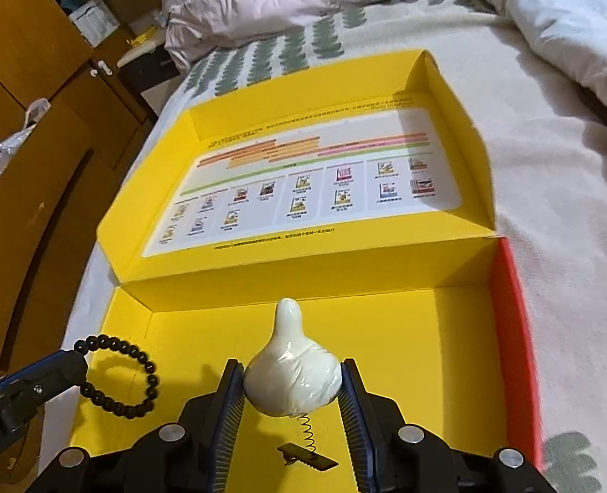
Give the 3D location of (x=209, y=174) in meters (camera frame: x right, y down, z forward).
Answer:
(-0.106, -0.084, 0.375)

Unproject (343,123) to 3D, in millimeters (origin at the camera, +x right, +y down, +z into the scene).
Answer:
(44, -135, 358)

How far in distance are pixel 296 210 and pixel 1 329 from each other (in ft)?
2.858

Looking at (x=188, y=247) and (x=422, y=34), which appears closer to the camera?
(x=188, y=247)

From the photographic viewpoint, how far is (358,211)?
0.250 m

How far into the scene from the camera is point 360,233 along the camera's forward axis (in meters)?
0.233

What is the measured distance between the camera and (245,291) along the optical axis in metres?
0.277

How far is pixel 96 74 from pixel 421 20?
1.354 meters

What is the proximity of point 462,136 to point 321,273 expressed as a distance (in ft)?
0.513

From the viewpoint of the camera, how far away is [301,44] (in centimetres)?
55.9

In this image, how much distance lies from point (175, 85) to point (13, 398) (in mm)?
1510

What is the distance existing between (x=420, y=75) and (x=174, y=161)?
12.48 inches

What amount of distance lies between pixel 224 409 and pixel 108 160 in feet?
4.716

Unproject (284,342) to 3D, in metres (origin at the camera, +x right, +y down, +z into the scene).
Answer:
(-0.006, 0.031, 0.107)

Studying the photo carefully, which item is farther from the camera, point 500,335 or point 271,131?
point 271,131

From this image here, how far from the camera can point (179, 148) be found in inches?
16.28

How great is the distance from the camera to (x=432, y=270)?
0.228 meters

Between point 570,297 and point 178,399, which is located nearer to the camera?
point 570,297

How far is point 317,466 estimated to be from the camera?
0.622 ft

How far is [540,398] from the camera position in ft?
0.551

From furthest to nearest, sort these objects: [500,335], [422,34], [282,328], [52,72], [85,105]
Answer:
[85,105], [52,72], [422,34], [500,335], [282,328]

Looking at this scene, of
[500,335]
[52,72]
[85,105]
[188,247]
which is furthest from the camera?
[85,105]

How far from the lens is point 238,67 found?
1.949ft
